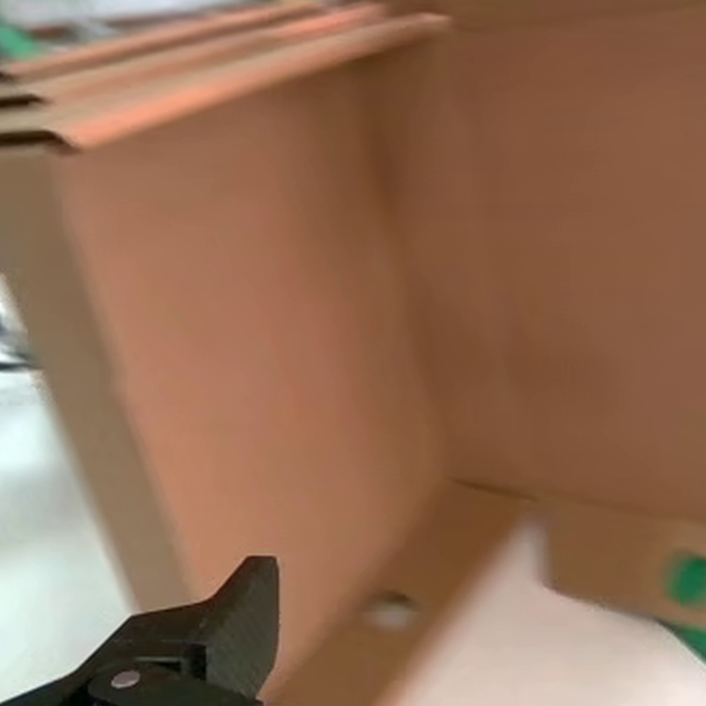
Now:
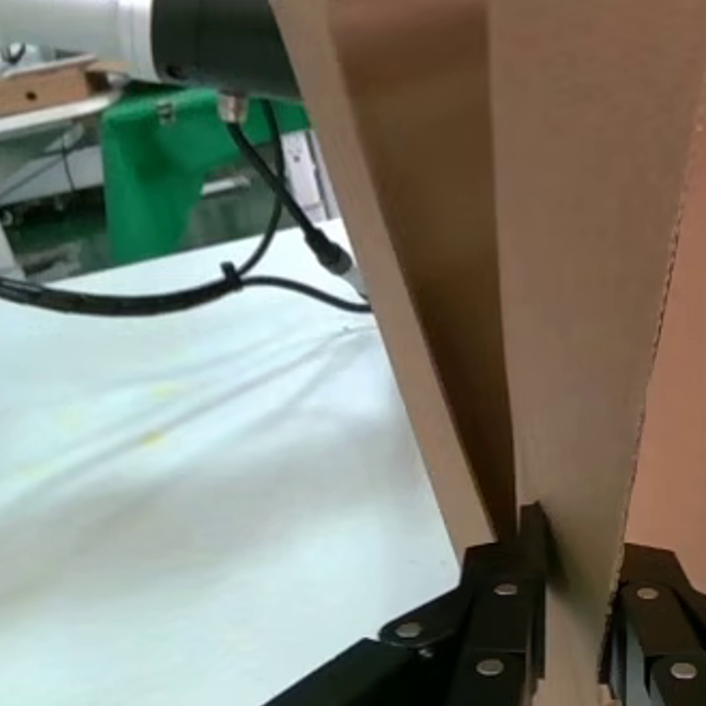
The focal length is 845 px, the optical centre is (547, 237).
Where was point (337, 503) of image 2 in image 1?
out of view
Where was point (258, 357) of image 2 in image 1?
out of view
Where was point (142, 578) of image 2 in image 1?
out of view
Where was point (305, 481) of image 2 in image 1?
out of view
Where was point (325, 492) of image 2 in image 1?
out of view
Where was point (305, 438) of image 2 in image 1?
out of view
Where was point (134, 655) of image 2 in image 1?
out of view
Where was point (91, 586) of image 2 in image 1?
out of view
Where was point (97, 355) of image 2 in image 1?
out of view
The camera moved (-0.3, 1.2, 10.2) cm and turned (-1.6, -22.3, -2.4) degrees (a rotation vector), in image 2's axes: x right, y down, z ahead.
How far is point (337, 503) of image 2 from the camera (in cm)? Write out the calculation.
In image 1: out of view, so can't triangulate
Depth ≈ 41.0 cm
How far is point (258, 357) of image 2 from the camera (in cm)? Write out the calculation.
In image 1: out of view, so can't triangulate
Depth ≈ 56.1 cm
